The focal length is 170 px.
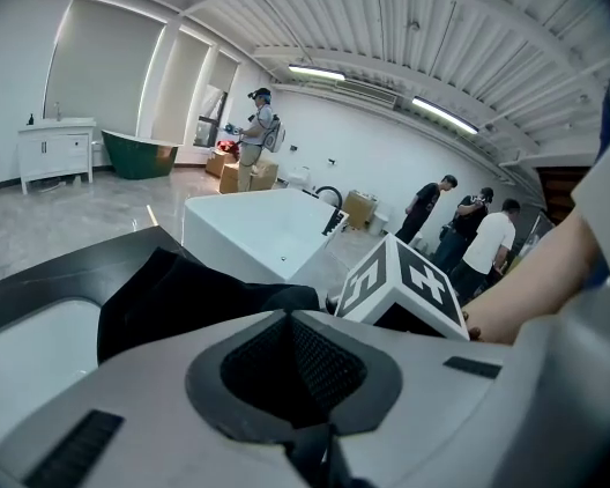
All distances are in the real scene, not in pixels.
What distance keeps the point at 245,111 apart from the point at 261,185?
2.555m

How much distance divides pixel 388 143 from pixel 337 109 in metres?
1.542

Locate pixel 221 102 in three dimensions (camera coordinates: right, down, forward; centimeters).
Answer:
(-189.1, -327.5, 298.9)

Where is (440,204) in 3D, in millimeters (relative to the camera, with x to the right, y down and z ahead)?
(3149, -845, 3464)

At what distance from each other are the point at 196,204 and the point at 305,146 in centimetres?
422.9

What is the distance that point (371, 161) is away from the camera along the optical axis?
3.838 metres

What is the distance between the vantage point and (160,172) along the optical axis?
2152mm

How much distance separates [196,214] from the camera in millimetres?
779

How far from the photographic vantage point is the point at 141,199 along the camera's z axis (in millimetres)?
1534

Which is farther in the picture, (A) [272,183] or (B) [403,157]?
(B) [403,157]

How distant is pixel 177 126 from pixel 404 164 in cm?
497.7

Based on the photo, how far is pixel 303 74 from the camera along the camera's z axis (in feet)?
10.327

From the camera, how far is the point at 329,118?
12.456 ft

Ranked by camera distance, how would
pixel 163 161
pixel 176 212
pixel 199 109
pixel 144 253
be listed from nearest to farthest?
pixel 144 253, pixel 176 212, pixel 163 161, pixel 199 109

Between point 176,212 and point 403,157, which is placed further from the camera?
point 403,157

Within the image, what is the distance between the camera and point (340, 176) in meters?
4.225

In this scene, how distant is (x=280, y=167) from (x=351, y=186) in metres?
2.118

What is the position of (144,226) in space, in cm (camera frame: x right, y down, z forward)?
(-152.2, -14.0, 126.7)

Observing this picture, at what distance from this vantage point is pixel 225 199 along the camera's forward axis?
1058 millimetres

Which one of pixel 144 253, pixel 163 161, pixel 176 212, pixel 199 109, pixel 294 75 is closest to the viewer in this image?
pixel 144 253

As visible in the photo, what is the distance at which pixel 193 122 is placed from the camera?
102.26 inches

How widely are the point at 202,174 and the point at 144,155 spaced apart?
1357 mm

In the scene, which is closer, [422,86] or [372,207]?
[422,86]
